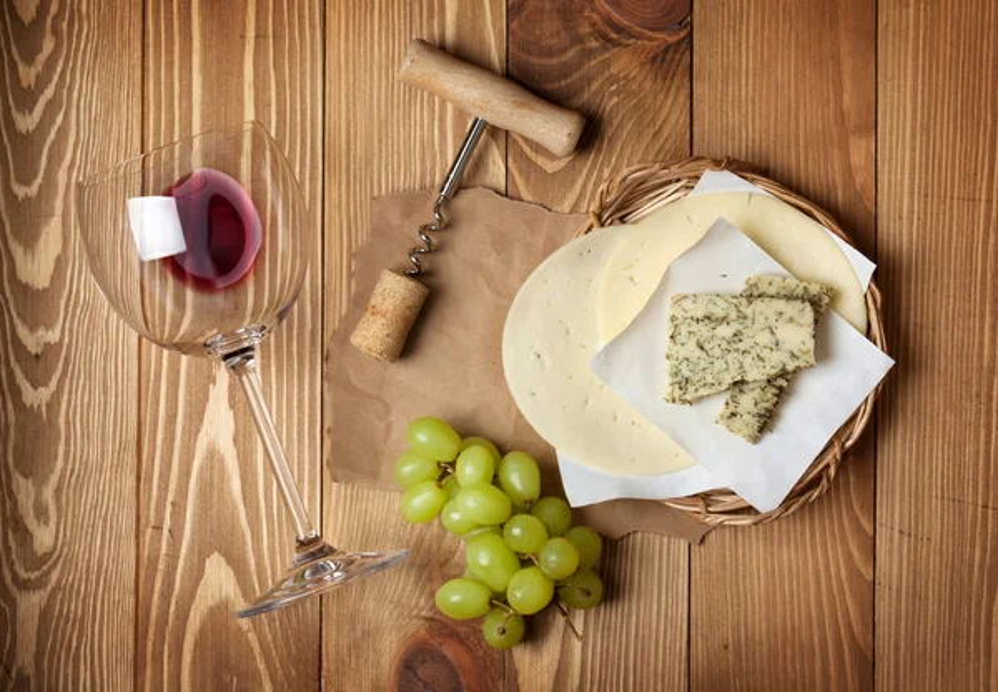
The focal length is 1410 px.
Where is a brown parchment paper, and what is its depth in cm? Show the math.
Pixel: (454, 346)
Edges: (388, 197), (611, 536)
Apparent size = √((611 − 388)² + (536 − 197)²) = 406 px
Actual size ≈ 22.0 cm
Distance from the camera = focal length × actual size ÷ apparent size = 1410 × 22.0 ÷ 406 = 76.4 cm
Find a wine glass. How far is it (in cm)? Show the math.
Pixel: (217, 288)
Edges: (167, 145), (323, 591)
Apparent size = √((323 − 167)² + (591 − 145)²) = 472 px
Actual size ≈ 22.3 cm
Distance from the camera = focal length × actual size ÷ apparent size = 1410 × 22.3 ÷ 472 = 66.6 cm
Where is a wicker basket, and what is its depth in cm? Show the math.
Pixel: (672, 188)
Edges: (672, 165), (809, 501)
Apparent size = √((809 − 672)² + (501 − 165)²) = 363 px
Actual size ≈ 18.8 cm
Distance from the camera = focal length × actual size ÷ apparent size = 1410 × 18.8 ÷ 363 = 73.0 cm
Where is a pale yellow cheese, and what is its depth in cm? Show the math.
Pixel: (694, 223)
Edges: (607, 263), (837, 247)
Apparent size = √((837 − 607)² + (263 − 247)²) = 231 px
Actual size ≈ 11.8 cm
Distance from the camera = focal length × actual size ÷ apparent size = 1410 × 11.8 ÷ 231 = 72.0 cm
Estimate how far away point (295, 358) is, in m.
0.783
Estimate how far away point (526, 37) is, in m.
0.769
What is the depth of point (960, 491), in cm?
74.1
